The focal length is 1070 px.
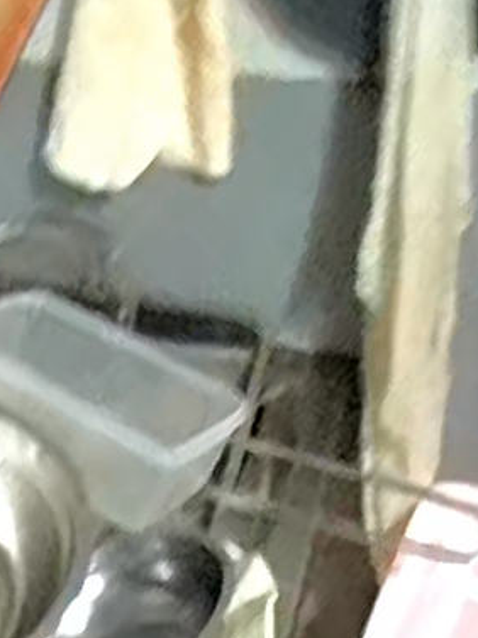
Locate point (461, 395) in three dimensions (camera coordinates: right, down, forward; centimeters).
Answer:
(22.6, 7.8, 112.3)

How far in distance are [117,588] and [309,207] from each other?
41.4 cm

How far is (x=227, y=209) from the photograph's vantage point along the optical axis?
1015mm

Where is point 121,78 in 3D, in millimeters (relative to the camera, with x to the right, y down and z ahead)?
(-106, -217, 954)

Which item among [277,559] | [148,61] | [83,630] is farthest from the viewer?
[148,61]

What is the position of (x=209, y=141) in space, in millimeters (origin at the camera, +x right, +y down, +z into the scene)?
(-28, -164, 981)

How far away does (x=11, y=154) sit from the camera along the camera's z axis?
3.378 ft

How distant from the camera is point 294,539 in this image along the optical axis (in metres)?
0.86

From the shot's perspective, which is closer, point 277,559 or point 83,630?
point 83,630

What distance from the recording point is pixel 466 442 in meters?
1.16

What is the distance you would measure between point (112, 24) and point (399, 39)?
0.25m

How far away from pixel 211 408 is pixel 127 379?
76 mm

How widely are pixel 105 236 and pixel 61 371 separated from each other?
17.8cm

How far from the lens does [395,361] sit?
0.96 meters

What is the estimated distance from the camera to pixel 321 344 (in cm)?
105.4

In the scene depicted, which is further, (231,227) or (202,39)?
(231,227)

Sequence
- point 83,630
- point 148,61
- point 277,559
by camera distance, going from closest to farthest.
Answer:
point 83,630, point 277,559, point 148,61

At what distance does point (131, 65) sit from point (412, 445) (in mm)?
429

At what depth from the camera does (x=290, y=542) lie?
856 millimetres

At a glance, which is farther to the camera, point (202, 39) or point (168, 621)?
point (202, 39)

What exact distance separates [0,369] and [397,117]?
38.0 centimetres

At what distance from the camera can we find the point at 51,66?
980 millimetres

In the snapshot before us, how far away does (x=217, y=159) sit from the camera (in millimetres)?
990
